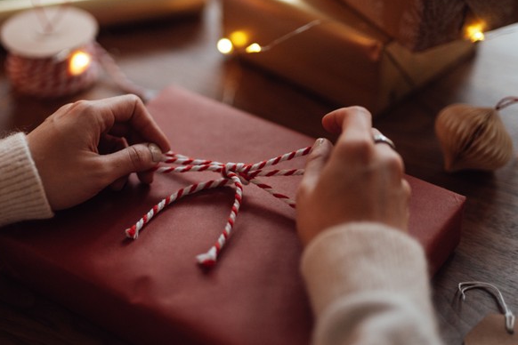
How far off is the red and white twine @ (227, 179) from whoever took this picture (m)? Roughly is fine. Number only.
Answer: 0.70
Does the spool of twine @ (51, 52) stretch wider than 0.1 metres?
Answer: Nope
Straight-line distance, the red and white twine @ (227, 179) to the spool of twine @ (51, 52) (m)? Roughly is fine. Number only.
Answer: 0.23
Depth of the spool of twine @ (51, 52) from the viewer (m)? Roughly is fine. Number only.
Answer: 0.84
